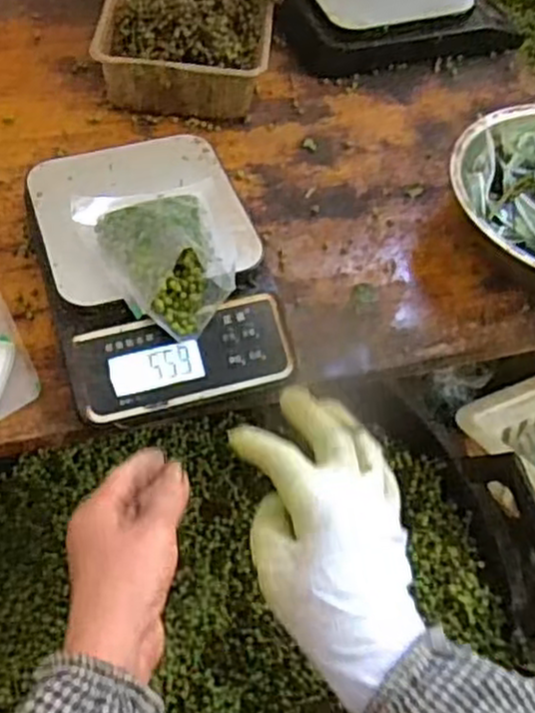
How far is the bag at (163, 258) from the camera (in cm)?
48.4
